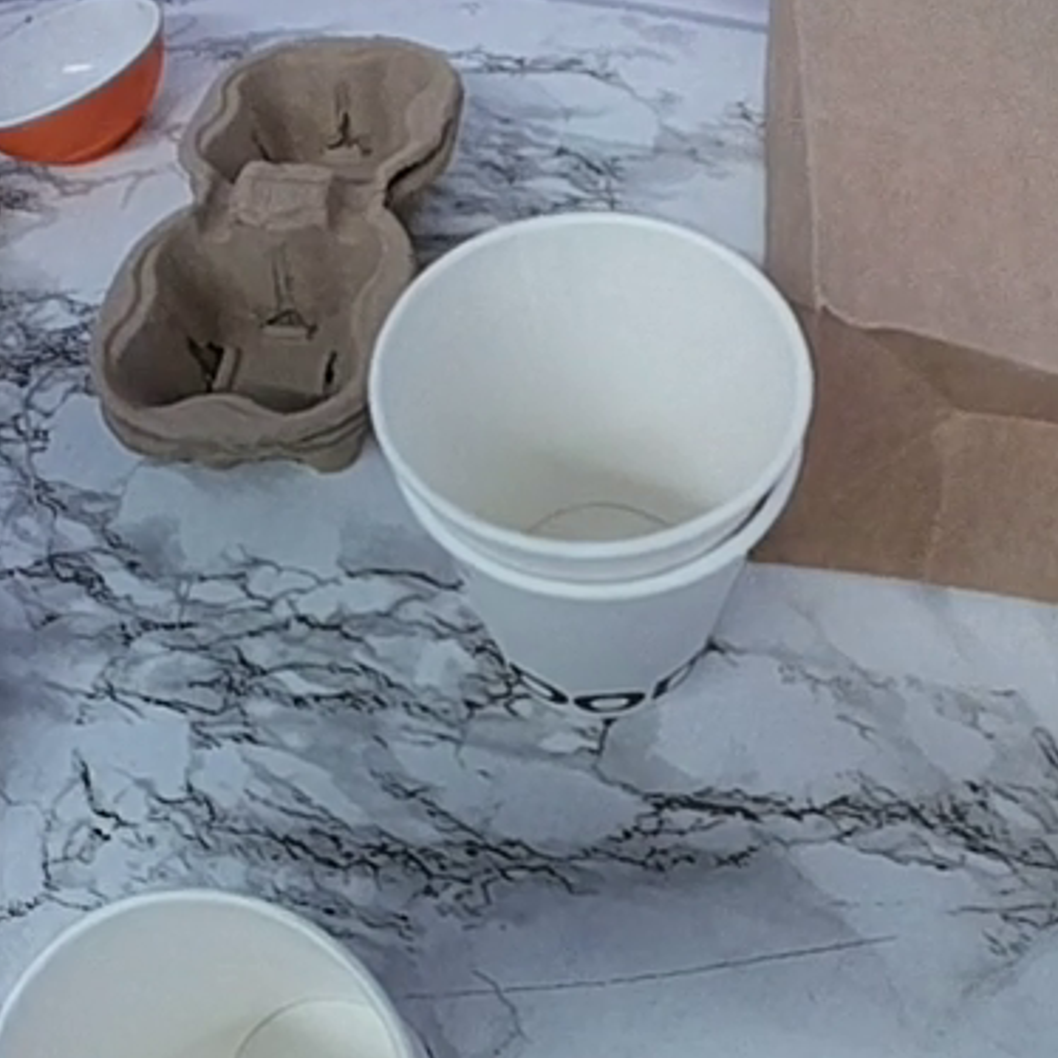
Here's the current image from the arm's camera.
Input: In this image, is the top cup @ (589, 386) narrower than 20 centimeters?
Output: yes
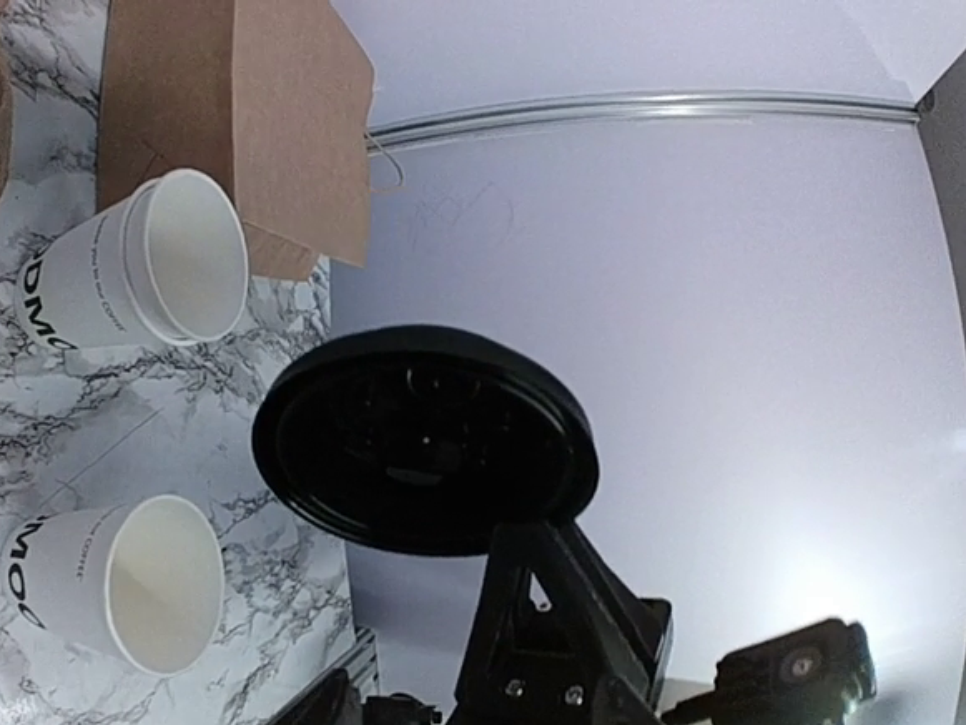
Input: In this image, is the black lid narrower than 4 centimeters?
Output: no
